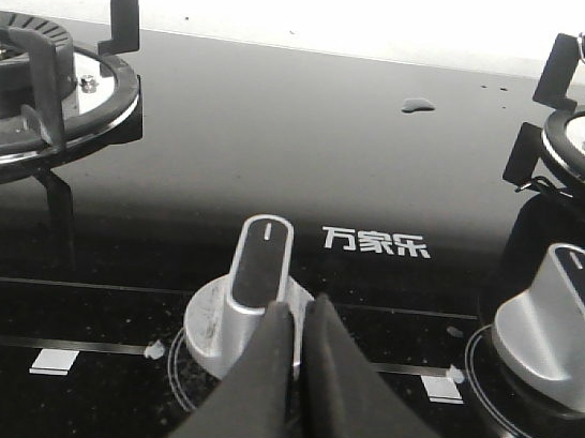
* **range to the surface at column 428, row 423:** 16.1 cm
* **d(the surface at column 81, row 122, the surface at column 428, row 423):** 21.8 cm
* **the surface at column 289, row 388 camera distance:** 8.6 cm
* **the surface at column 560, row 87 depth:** 37.0 cm
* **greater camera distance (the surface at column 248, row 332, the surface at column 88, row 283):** the surface at column 88, row 283
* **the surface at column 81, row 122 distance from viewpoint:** 27.5 cm
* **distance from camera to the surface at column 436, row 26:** 53.4 cm
